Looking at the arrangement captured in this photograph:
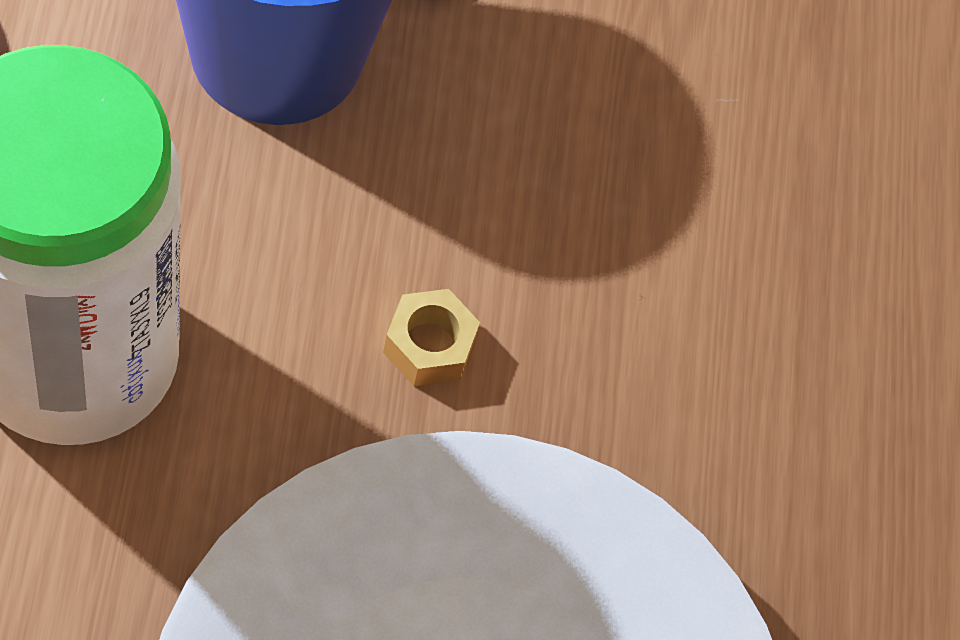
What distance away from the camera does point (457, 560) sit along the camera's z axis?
0.665 meters

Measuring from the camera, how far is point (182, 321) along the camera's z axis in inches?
27.35

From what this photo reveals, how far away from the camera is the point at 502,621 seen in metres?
0.661

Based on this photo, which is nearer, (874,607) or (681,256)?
(874,607)

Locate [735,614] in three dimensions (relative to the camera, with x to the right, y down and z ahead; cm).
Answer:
(7.5, 8.7, 65.4)

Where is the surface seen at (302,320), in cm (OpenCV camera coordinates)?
(-5.6, 0.0, 70.0)

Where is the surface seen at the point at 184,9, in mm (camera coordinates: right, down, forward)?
(-91, -96, 685)

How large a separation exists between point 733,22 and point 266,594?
0.876ft

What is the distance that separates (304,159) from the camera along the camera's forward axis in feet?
2.379

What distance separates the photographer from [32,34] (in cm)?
73.3

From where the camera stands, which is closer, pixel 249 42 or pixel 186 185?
pixel 249 42

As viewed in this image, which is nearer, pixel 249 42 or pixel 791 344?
pixel 249 42

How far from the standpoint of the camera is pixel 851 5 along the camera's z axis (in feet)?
2.558

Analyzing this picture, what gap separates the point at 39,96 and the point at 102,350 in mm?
77

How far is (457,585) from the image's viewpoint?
2.178 ft

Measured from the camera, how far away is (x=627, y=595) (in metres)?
0.663

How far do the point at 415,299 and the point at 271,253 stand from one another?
0.051 m

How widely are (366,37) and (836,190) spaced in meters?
0.170

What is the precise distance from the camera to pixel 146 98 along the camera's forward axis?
576 mm

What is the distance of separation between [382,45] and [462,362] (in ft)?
0.412

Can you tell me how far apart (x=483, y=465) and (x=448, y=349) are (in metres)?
0.042
